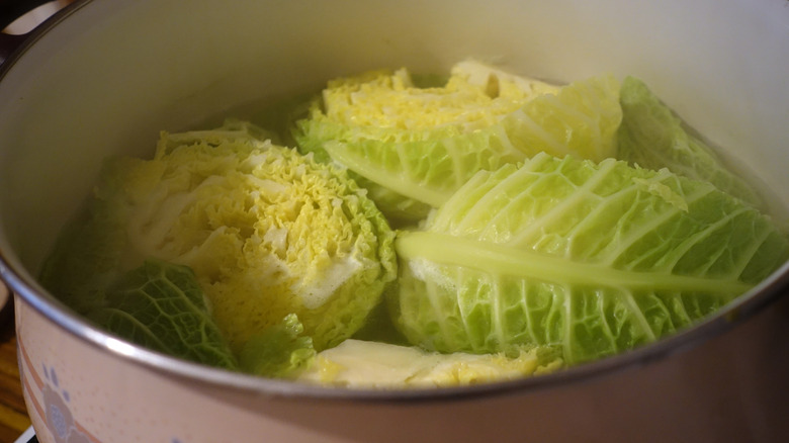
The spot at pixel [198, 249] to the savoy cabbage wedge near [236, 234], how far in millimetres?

15 millimetres

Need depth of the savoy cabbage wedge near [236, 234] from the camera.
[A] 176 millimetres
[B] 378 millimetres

B

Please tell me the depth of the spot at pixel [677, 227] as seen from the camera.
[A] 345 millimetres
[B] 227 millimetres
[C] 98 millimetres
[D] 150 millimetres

A

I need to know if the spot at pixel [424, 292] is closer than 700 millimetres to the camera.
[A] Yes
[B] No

A

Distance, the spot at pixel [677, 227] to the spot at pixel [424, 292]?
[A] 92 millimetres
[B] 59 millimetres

A

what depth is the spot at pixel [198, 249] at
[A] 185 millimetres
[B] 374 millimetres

B

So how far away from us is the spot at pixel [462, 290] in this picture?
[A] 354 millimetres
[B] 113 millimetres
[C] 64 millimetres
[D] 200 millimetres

A

